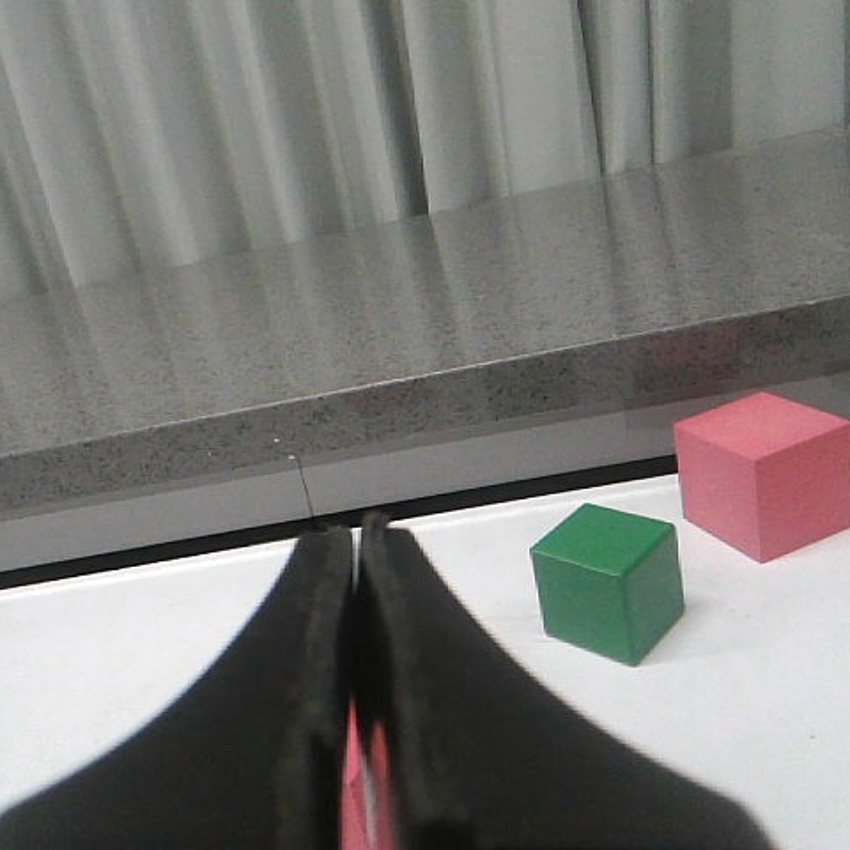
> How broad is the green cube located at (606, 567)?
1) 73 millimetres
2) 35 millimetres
1) 73 millimetres
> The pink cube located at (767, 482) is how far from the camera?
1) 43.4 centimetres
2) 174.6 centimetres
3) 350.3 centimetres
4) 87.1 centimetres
1) 43.4 centimetres
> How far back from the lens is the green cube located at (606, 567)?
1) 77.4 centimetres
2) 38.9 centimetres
2) 38.9 centimetres
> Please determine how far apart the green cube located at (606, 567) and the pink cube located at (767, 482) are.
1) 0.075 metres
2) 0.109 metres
2) 0.109 metres
